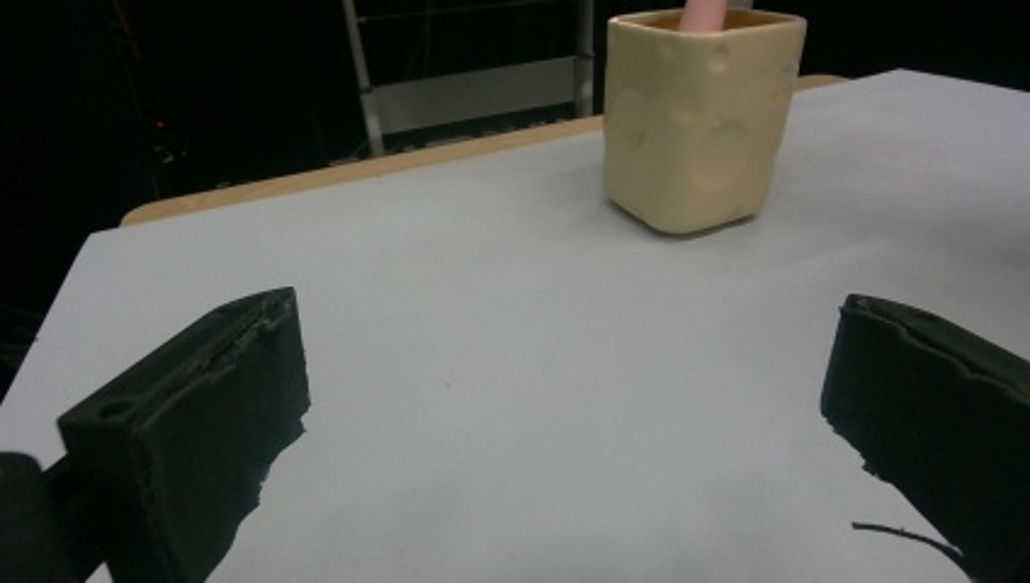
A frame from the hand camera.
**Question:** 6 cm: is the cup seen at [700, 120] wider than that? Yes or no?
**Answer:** Yes

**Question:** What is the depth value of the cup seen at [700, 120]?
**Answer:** About 26.5 cm

